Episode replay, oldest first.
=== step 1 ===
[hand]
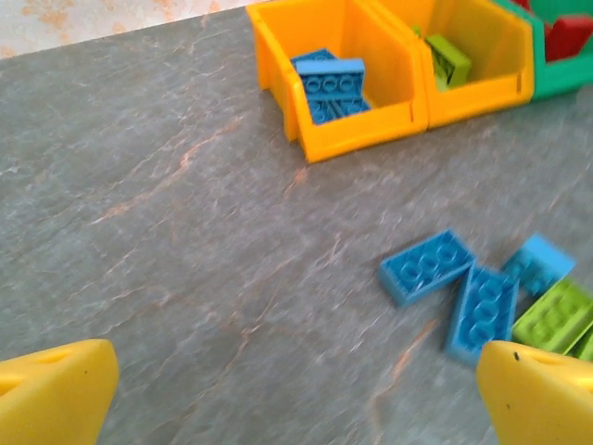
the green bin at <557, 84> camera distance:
36.2 centimeters.
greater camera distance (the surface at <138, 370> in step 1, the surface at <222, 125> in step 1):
The surface at <222, 125> in step 1.
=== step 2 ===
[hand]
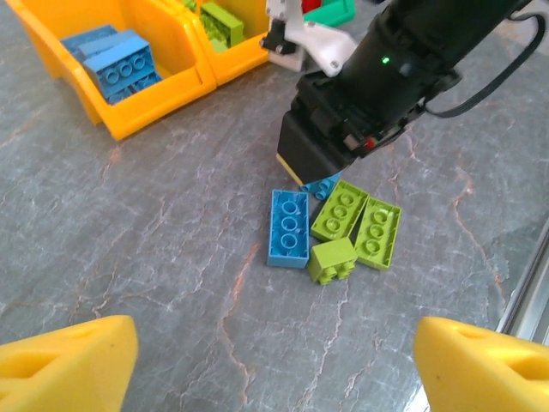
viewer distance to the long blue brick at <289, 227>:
28.9 centimeters.
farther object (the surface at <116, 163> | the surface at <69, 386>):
The surface at <116, 163>.
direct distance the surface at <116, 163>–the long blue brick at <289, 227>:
17.9 centimeters.
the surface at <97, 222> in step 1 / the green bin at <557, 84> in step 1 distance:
45.7 centimeters.
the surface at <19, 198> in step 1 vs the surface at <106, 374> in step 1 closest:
The surface at <106, 374> in step 1.
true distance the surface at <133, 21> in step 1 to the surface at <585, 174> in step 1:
57.8 centimeters.
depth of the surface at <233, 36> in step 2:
41.8 centimeters.
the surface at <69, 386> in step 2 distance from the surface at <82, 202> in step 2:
27.0 centimeters.
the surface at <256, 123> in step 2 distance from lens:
37.1 centimeters.
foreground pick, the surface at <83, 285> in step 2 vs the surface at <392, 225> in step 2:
The surface at <83, 285> in step 2.
